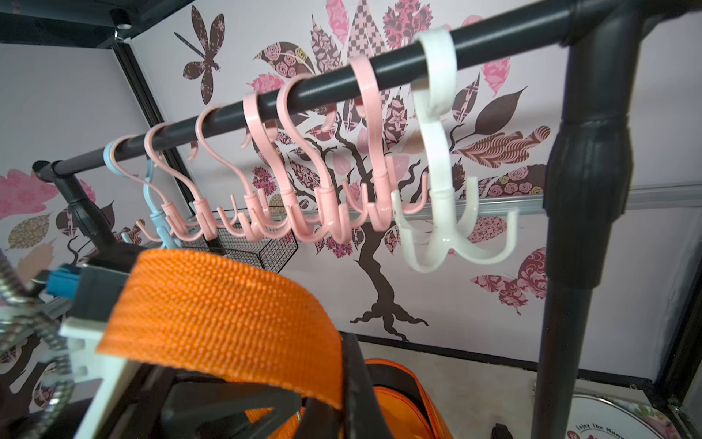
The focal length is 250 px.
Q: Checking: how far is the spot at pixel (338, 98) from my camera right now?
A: It's about 0.157m away.
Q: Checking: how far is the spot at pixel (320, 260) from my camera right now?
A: It's about 0.789m away.
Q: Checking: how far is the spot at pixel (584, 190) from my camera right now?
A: It's about 0.123m away.
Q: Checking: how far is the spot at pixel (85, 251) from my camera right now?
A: It's about 0.598m away.
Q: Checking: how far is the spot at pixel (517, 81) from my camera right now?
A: It's about 0.441m away.
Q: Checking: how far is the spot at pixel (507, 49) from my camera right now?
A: It's about 0.119m away.
